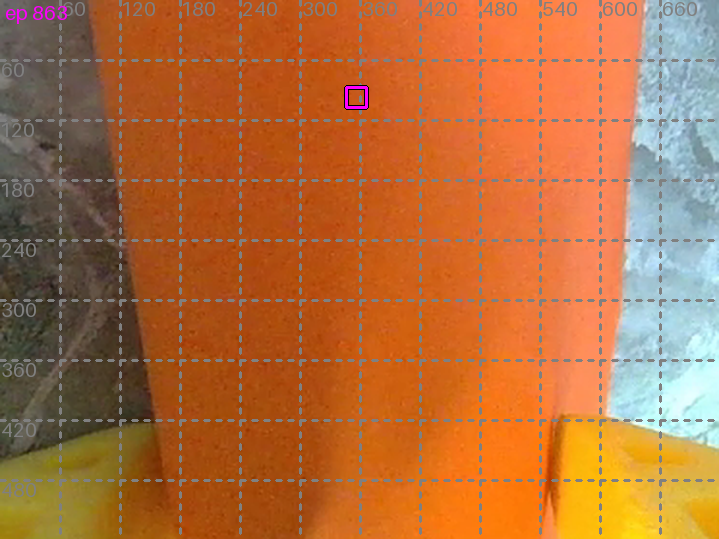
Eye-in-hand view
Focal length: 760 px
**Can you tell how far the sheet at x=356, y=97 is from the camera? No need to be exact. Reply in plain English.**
The sheet at x=356, y=97 lies at roughly 3 in from the camera.

